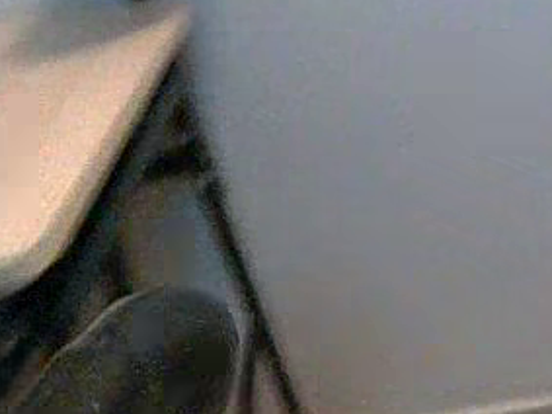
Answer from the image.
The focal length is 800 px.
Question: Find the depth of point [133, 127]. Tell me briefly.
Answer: Looks like 55.5 centimeters.

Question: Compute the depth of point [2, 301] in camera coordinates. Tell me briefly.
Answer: It's roughly 40.6 centimeters from the lens.

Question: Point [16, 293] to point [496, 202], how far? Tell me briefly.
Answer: That's roughly 57.3 centimeters.

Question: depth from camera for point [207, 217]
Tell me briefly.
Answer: 85.2 centimeters, roughly.

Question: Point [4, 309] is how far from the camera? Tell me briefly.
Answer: The depth is 40.9 centimeters.

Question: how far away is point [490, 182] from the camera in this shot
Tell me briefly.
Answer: 83.4 centimeters.

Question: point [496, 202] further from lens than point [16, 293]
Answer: yes

